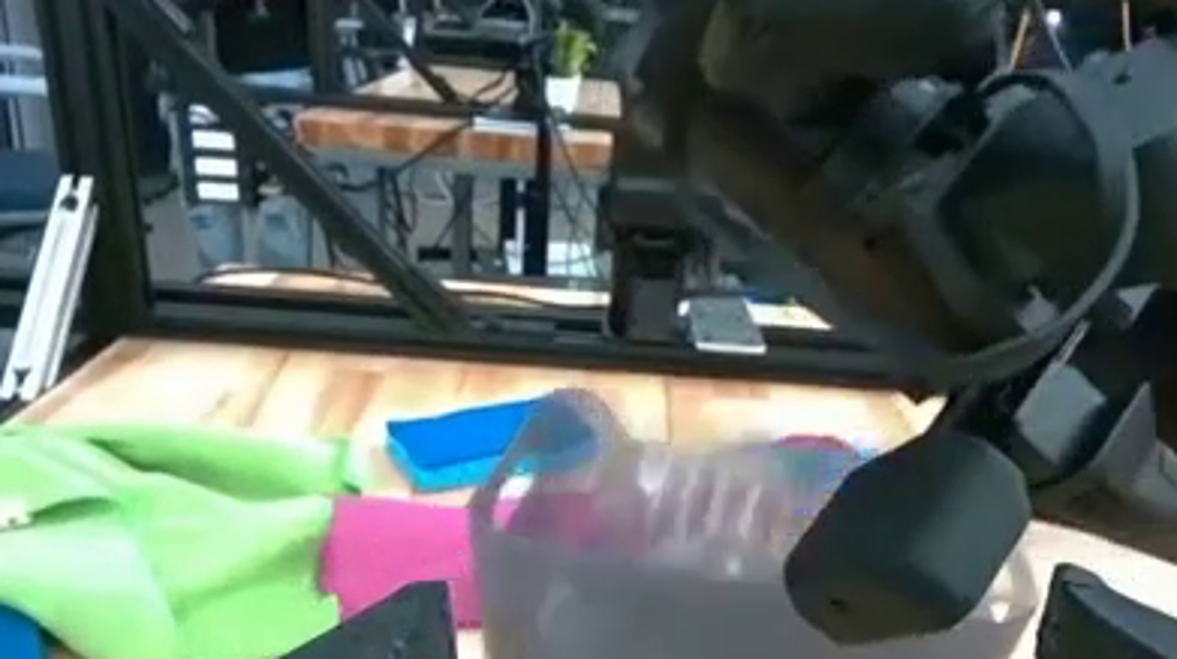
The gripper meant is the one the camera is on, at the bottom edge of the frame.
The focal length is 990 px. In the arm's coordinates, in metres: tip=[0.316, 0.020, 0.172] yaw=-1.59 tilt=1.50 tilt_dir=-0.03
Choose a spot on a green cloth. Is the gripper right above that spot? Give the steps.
Green cloth: at (136, 531)
Going straight down, the gripper lands: below the image
Offset right in the image: about -0.236 m
Offset up in the image: about 0.285 m
Image right, in the arm's axes = (cos(yaw), sin(yaw)) = (cos(-1.59), sin(-1.59)) = (-0.019, -1.000)
Image up, in the arm's axes = (-sin(yaw), cos(yaw)) = (1.000, -0.019)
Move = offset right * image right + offset up * image up = -0.236 * (-0.019, -1.000) + 0.285 * (1.000, -0.019) = (0.289, 0.231) m
Goal = tip + move = (0.316, 0.020) + (0.289, 0.231) = (0.605, 0.251) m
Distance to move = sqrt(0.289^2 + 0.231^2) = 0.370 m
Lined up (within 0.02 m)? 0.370 >= 0.02, so no
